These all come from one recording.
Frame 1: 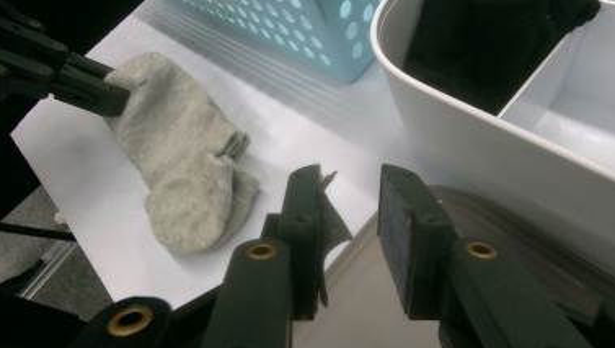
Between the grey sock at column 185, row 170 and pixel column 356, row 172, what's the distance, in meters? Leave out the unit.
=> 0.111
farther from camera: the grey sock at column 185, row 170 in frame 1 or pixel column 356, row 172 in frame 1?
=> grey sock at column 185, row 170 in frame 1
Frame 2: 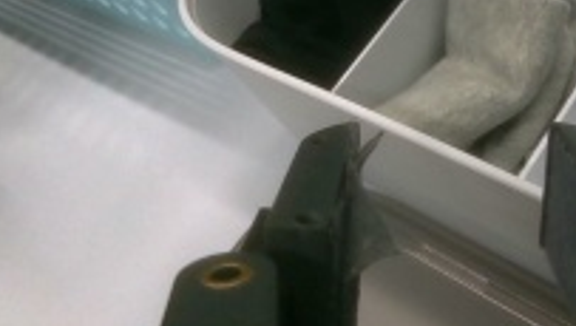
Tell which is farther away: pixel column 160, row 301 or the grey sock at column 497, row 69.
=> pixel column 160, row 301
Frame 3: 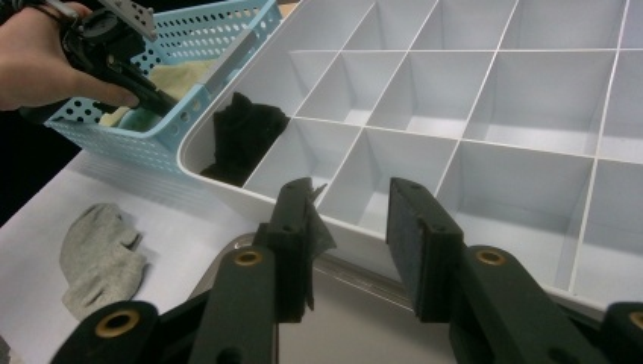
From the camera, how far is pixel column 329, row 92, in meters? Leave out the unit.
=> 0.280
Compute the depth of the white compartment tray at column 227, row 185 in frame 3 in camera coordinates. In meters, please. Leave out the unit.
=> 0.195
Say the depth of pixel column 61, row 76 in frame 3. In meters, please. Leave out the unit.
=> 0.271
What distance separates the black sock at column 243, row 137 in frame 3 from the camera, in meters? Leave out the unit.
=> 0.230
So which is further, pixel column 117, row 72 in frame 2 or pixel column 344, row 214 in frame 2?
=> pixel column 117, row 72 in frame 2
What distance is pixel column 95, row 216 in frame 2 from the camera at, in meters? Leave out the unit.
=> 0.270
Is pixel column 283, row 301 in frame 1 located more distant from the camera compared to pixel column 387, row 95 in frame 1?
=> no
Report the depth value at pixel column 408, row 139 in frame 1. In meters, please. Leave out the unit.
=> 0.197
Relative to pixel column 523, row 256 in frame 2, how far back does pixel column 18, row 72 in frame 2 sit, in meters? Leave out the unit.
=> 0.183
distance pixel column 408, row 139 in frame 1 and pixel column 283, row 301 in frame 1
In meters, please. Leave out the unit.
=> 0.158
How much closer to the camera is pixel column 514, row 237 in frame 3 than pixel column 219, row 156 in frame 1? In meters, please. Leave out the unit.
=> 0.031
